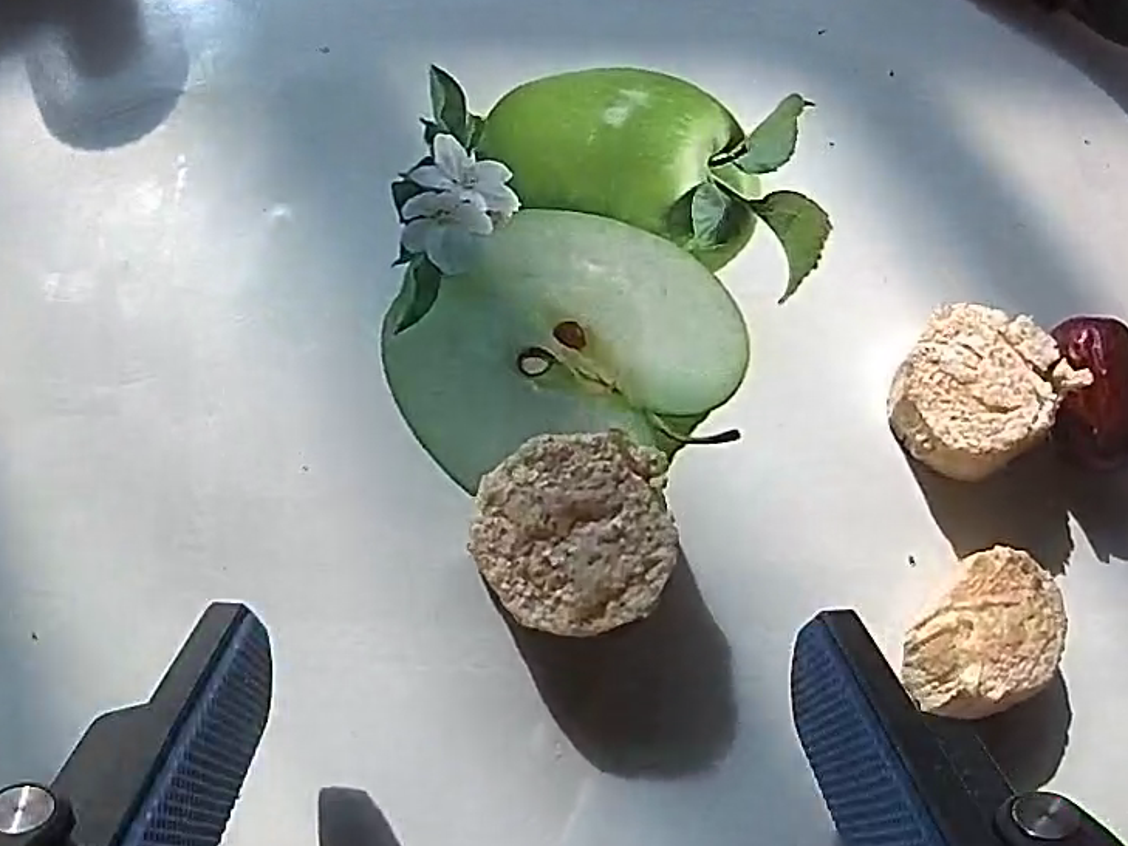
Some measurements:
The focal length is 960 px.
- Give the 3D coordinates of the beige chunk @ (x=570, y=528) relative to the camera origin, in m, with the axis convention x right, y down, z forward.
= (0.006, 0.018, 0.129)
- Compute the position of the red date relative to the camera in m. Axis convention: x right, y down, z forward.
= (0.098, 0.003, 0.143)
